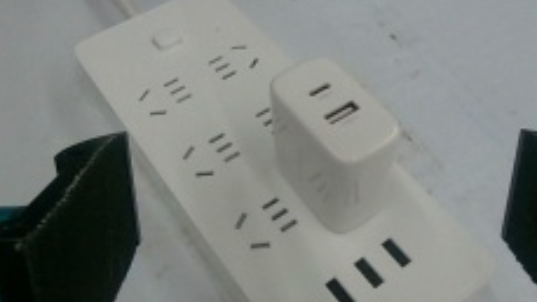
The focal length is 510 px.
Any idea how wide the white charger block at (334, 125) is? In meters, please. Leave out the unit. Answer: 0.062
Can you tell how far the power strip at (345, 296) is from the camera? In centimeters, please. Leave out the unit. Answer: 18.6
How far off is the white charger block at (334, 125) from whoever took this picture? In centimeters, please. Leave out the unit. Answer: 16.7
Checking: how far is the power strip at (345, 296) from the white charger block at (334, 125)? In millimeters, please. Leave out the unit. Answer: 63
